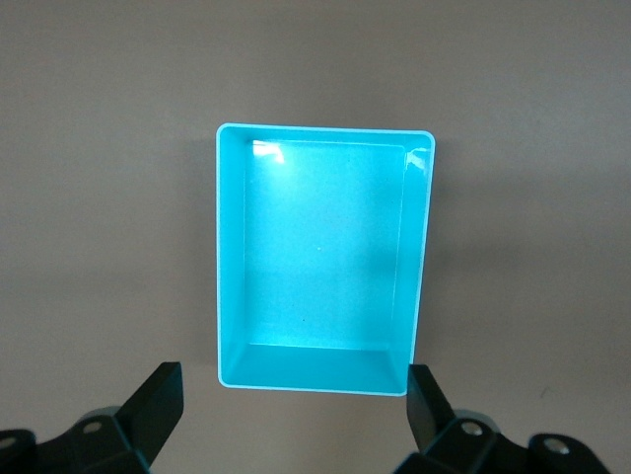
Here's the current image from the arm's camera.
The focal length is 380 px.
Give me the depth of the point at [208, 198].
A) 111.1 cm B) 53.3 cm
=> B) 53.3 cm
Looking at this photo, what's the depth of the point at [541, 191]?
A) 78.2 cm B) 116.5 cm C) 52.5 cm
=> C) 52.5 cm
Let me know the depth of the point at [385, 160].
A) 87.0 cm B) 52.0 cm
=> B) 52.0 cm
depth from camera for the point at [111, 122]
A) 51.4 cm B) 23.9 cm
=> A) 51.4 cm
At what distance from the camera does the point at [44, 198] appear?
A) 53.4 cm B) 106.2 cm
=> A) 53.4 cm
